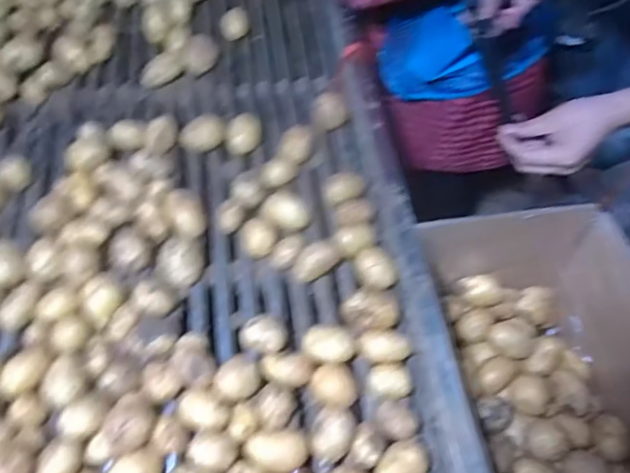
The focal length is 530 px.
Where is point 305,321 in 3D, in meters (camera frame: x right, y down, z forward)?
(-0.011, 0.100, 0.619)

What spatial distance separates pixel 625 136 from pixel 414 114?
40.4 centimetres

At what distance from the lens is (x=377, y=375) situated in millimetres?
565

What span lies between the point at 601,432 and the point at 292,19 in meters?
0.759

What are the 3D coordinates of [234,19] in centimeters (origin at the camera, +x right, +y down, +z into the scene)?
(-13.0, -34.8, 83.9)

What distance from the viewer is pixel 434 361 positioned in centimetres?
55.2

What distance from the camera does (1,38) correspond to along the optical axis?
29.91 inches

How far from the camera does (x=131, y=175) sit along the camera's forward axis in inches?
25.95

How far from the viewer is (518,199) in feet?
4.792

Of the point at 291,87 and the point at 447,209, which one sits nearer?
the point at 291,87

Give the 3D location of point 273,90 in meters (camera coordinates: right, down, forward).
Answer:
(-0.066, -0.229, 0.824)

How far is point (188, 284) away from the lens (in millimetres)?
614

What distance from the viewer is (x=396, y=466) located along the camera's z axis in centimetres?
50.6

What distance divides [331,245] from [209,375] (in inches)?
8.19

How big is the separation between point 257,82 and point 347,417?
1.763ft

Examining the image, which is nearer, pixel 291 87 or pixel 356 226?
pixel 356 226

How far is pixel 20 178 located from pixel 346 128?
0.452 meters

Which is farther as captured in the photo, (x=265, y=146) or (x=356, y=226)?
(x=265, y=146)

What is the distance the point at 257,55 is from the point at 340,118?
0.698 ft

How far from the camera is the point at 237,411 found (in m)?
0.537

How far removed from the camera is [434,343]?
0.563 m

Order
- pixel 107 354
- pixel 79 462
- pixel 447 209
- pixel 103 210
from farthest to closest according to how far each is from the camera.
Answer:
pixel 447 209 > pixel 103 210 > pixel 107 354 > pixel 79 462

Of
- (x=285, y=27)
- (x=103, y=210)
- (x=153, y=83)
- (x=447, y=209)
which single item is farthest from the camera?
(x=447, y=209)
